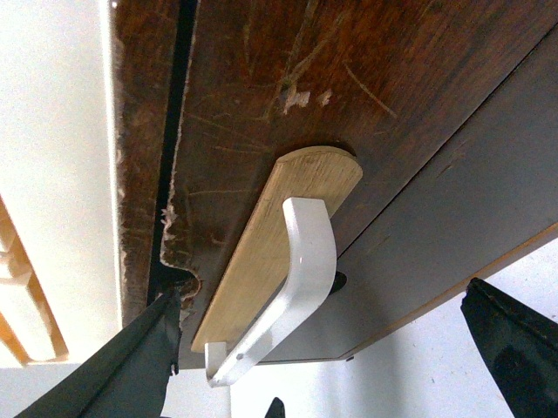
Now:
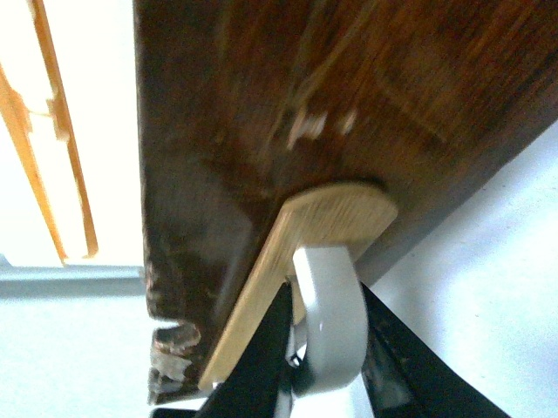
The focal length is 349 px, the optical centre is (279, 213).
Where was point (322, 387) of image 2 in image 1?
moved
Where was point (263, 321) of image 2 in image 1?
on the gripper
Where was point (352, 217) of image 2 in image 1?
moved
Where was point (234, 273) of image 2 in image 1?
moved
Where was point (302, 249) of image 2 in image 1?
moved
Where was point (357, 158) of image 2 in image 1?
moved
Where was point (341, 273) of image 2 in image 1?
moved
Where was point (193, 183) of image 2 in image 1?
moved
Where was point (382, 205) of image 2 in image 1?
moved
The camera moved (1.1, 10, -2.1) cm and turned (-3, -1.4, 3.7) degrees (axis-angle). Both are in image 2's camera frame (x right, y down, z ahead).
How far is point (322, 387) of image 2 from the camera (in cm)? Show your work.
Same point in image 1: it moved, so can't triangulate
Depth ≈ 7.8 cm
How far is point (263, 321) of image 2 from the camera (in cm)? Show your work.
Same point in image 1: it moves with the camera, so can't triangulate
Depth ≈ 7.8 cm
